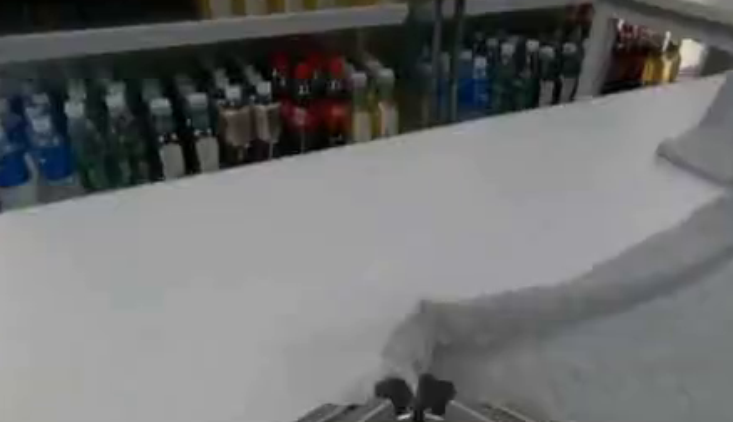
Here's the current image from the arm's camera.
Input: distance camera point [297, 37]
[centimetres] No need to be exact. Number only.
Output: 132
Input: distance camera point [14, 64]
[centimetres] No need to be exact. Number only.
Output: 117
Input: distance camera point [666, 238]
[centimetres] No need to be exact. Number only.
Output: 34
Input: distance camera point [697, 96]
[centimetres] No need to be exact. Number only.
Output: 58
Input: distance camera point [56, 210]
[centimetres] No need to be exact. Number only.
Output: 37
